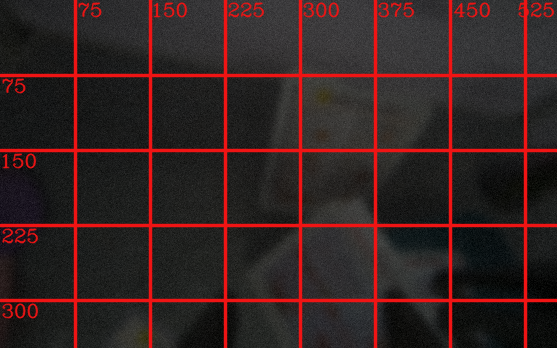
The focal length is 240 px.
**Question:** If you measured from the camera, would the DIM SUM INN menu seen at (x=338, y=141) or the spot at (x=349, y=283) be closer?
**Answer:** spot at (x=349, y=283)

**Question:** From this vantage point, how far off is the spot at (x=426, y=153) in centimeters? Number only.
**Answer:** 50.3

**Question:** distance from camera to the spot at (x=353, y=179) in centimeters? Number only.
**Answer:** 33.3

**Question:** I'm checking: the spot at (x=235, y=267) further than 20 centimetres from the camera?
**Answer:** Yes.

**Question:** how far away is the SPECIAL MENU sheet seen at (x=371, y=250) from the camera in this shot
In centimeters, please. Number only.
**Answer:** 16.6

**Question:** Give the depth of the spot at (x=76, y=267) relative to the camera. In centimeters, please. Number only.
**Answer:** 32.6

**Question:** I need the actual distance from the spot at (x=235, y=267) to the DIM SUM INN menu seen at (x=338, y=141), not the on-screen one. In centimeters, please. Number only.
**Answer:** 21.7

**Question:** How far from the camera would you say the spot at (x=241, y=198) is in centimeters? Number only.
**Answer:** 39.3

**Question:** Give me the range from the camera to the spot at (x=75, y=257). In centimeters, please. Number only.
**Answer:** 33.0

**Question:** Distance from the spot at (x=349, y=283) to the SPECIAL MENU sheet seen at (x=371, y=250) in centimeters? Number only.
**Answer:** 3.8

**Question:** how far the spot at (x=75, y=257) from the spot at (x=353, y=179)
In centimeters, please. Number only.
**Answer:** 36.5

